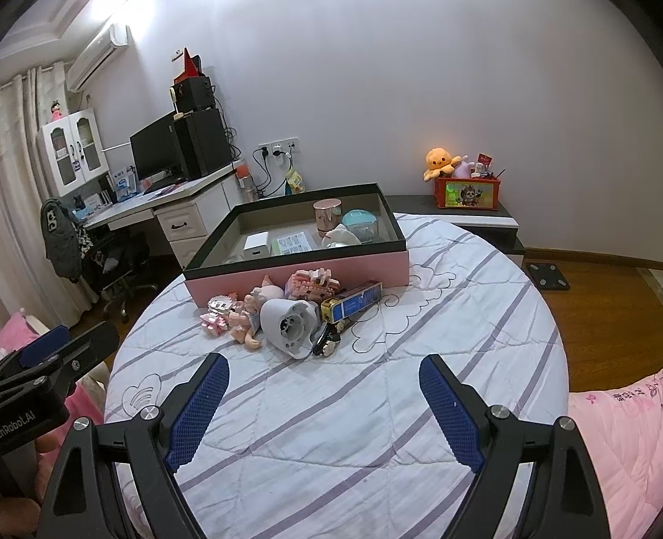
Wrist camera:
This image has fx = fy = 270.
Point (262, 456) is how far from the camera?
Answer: 16.1 centimetres
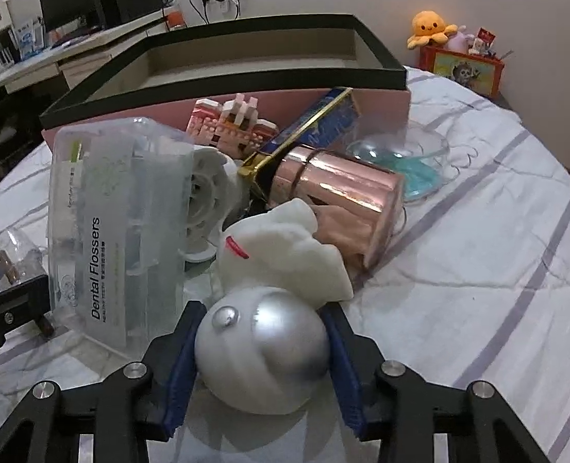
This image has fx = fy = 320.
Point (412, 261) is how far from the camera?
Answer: 14.2 centimetres
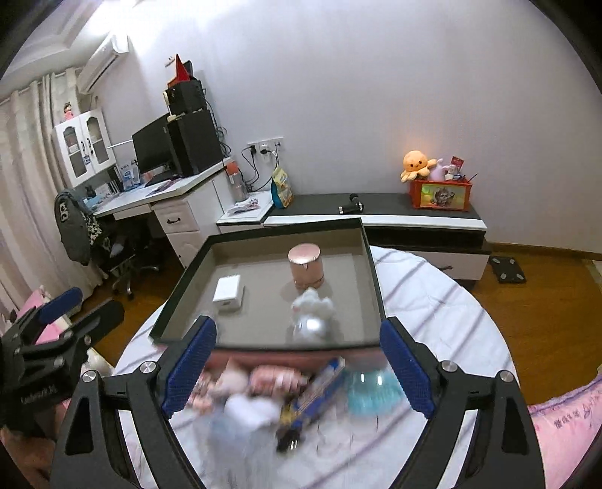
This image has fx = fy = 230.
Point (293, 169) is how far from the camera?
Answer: 136.0 centimetres
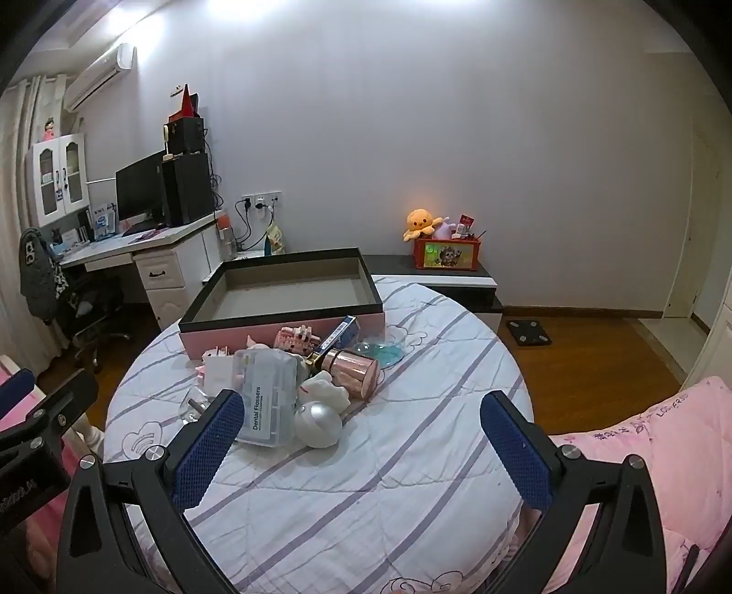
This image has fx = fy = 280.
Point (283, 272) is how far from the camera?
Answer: 54.1 centimetres
